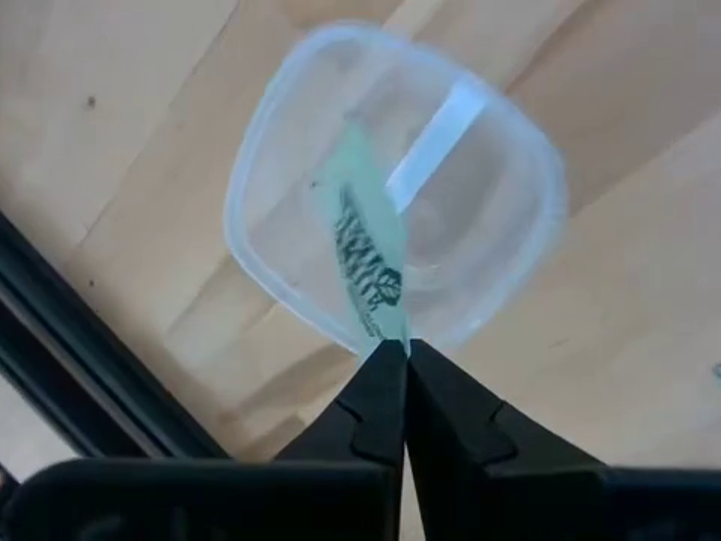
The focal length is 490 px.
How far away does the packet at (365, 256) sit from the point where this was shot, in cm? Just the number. 11.8
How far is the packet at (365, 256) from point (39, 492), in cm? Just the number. 8.9
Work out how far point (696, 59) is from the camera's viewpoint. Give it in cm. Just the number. 15.3
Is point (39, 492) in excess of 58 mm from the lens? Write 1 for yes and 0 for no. 0
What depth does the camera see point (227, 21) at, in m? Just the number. 0.191
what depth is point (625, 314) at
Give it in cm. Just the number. 18.4
